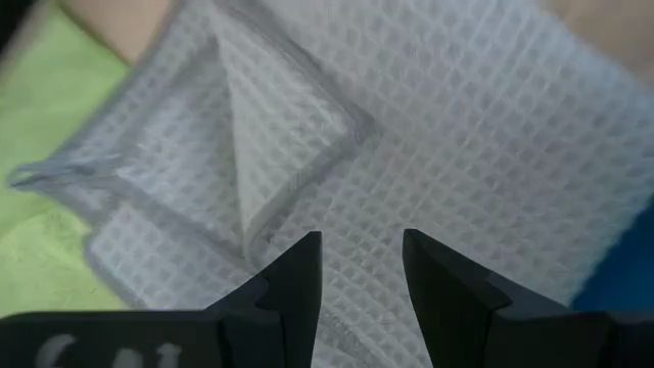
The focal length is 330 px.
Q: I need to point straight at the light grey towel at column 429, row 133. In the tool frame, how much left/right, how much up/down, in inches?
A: right 1.2, up 1.2
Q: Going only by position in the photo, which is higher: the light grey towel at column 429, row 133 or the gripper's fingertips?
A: the light grey towel at column 429, row 133
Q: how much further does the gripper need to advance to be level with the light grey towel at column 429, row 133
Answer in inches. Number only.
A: 1.5
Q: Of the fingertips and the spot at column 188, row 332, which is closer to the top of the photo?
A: the fingertips
